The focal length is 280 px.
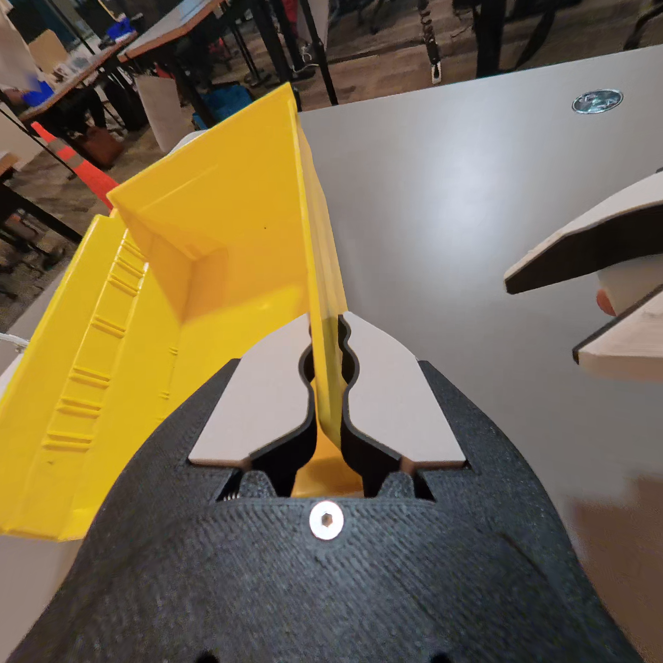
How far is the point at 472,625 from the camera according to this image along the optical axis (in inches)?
1.54

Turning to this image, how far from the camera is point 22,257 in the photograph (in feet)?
9.173

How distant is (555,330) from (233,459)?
199 mm

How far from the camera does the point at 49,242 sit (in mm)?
2784

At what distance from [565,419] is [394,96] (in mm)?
430

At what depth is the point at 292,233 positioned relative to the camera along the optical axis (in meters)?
0.294

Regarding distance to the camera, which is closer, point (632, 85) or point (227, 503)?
point (227, 503)

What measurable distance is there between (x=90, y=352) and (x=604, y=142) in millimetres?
441

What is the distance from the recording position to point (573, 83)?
10.64 inches

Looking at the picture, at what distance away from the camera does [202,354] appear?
0.265 m

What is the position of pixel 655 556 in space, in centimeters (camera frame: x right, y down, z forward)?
(13.9, 9.6, 11.9)

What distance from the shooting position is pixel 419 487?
6.2 cm

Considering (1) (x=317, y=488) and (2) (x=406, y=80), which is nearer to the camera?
(1) (x=317, y=488)

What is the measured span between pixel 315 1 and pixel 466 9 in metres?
1.148

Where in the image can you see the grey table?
(466, 215)

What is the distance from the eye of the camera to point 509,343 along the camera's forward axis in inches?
7.10

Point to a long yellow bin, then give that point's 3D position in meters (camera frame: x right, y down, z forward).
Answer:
(107, 358), at (-0.179, 0.022, 0.223)

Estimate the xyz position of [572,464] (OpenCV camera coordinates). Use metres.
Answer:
(0.123, 0.068, 0.142)
